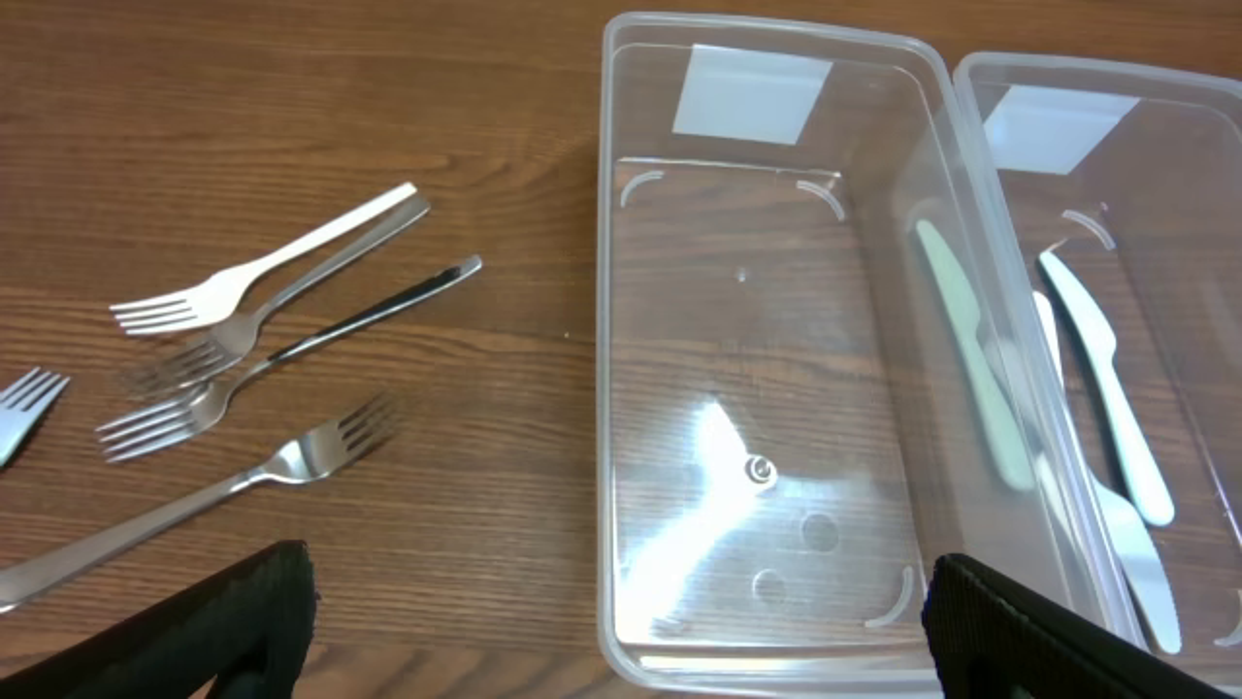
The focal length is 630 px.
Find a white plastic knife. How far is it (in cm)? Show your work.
Position in the image: (1140, 472)
Opposite edges: (1063, 263), (1165, 525)
Size in pixels = sqrt((1165 - 1063)^2 + (525 - 263)^2) = 281 px
Physical size ≈ 16.5 cm
Distance = focal length * physical size / size in pixels = 630 * 16.5 / 281 = 37.0 cm
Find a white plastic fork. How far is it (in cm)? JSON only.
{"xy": [196, 307], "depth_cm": 33.2}
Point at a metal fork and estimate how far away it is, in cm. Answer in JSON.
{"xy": [334, 445], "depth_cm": 30.9}
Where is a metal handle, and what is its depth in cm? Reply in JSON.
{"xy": [45, 571], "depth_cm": 27.4}
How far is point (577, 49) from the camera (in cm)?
45.1
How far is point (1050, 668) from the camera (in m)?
0.07
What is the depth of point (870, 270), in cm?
39.3
